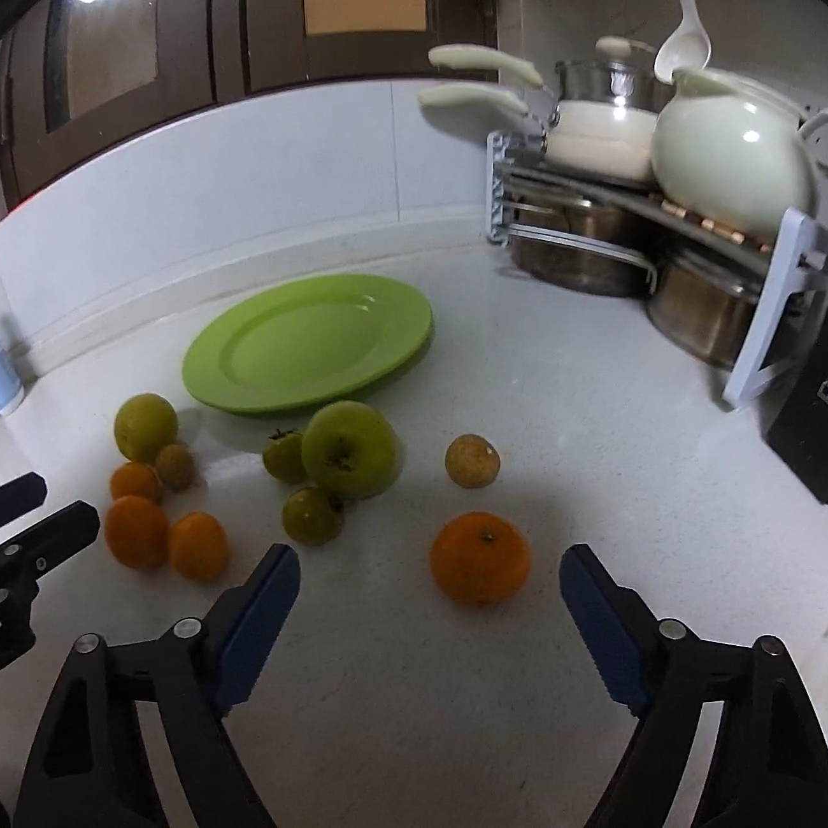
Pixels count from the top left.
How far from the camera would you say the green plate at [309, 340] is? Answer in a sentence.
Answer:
It's roughly 32.2 cm from the lens.
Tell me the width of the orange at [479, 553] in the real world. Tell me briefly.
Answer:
roughly 4.1 cm
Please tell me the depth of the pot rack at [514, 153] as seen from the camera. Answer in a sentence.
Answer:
It's about 40.2 cm away.
